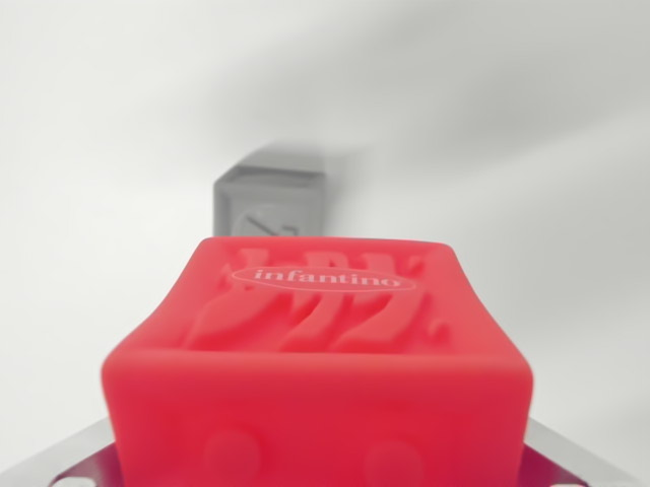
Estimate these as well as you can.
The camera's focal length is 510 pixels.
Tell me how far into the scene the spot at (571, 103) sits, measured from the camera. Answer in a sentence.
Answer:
I'd say 287 mm.
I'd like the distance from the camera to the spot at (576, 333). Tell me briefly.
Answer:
Depth: 328 mm.
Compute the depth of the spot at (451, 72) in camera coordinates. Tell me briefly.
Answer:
283 mm.
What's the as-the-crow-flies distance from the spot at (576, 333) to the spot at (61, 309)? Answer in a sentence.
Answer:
It's about 326 mm.
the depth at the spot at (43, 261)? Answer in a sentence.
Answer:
It's 317 mm away.
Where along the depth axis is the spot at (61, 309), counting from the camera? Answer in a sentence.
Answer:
That's 327 mm.
